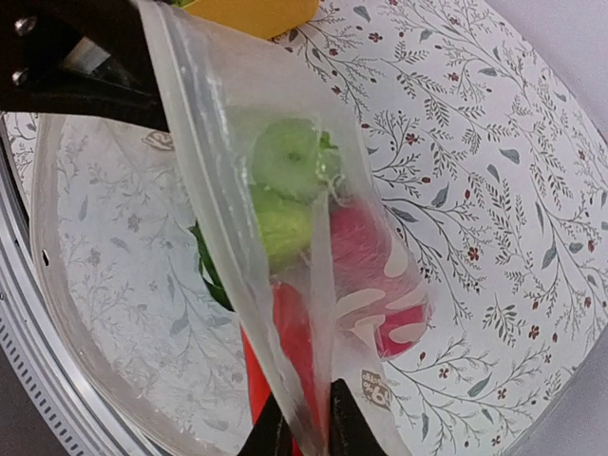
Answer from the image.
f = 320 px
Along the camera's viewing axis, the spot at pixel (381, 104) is 13.0 inches out.
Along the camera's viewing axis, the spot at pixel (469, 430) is 10.8 inches out.
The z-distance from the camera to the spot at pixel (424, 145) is 12.7 inches.
